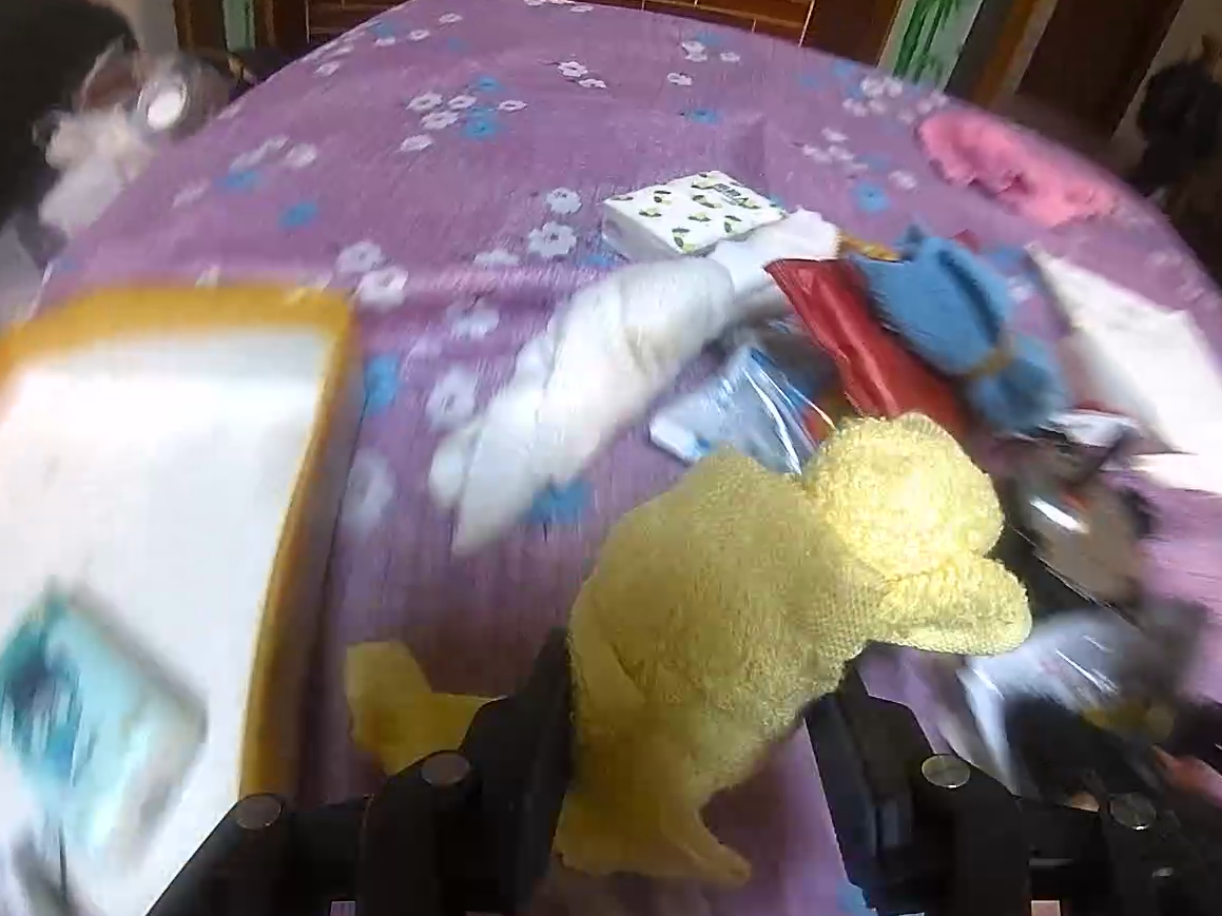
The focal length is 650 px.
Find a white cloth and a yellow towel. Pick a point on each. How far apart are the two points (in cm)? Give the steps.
White cloth: pixel (585, 381), depth: about 19.3 cm
Yellow towel: pixel (786, 581), depth: about 10.2 cm
Offset across the image: about 6.5 cm
Depth offset = 19.3 - 10.2 = 9.1 cm
Straight-line distance = sqrt(offset across the image^2 + depth offset^2) = sqrt(6.5^2 + 9.1^2) = 11.2 cm
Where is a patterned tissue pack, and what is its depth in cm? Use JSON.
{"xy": [692, 211], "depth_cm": 27.8}
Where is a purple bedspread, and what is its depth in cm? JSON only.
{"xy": [511, 170], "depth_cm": 31.5}
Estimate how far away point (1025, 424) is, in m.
0.192
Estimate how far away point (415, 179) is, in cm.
29.6
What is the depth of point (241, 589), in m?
0.158
